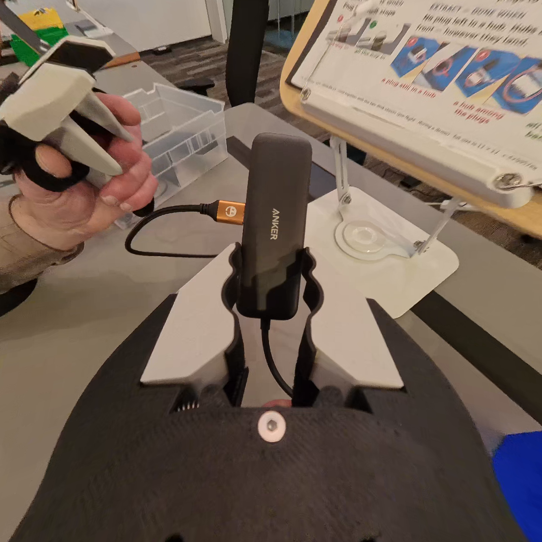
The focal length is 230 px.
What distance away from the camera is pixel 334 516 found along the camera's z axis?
38mm

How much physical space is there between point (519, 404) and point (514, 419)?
0.017m

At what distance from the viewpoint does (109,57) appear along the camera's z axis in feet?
0.421

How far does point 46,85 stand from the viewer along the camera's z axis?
0.380ft

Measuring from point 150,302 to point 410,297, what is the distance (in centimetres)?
34.5

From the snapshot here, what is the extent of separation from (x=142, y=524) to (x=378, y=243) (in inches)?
13.98

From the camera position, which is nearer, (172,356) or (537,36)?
(172,356)

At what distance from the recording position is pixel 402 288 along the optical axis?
0.979 feet

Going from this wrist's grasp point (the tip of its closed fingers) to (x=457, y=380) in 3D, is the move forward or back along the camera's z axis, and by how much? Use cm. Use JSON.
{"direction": "forward", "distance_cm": 8.7}

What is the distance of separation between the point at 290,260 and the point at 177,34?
18.474 feet

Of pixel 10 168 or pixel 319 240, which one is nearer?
pixel 10 168

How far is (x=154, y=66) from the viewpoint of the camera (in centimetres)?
339.8

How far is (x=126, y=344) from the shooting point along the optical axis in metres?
0.072

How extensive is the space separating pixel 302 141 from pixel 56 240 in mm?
273

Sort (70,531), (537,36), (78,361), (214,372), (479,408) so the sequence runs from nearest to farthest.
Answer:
(70,531)
(214,372)
(537,36)
(479,408)
(78,361)

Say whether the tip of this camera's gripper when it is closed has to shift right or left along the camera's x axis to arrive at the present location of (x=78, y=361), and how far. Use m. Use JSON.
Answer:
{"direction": "left", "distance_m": 0.231}

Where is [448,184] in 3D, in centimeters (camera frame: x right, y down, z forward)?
(13.9, -6.8, 17.8)

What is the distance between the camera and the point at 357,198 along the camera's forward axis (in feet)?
1.308

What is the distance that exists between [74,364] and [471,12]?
0.496 meters

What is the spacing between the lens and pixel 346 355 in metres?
0.069

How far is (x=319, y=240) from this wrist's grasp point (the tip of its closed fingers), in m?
0.215

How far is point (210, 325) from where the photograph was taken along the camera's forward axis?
0.079 metres

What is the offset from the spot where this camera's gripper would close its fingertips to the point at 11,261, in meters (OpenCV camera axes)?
(-0.276, 0.004, 0.090)

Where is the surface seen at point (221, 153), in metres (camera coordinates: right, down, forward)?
(-0.104, -0.247, 0.477)

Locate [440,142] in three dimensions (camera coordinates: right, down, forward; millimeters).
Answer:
(129, -98, 173)

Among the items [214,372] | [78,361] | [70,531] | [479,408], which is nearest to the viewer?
[70,531]

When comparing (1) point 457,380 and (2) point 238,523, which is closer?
(2) point 238,523
